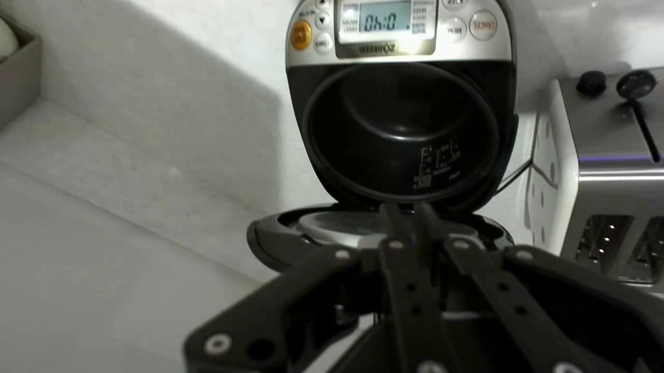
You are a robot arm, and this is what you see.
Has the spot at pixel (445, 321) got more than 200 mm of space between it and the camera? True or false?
False.

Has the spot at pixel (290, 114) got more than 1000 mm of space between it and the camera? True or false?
False.

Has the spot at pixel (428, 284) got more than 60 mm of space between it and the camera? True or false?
True.

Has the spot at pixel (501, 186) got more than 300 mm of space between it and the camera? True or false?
True.

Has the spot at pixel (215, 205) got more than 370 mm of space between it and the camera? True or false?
True.

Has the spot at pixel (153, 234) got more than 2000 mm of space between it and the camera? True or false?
False.

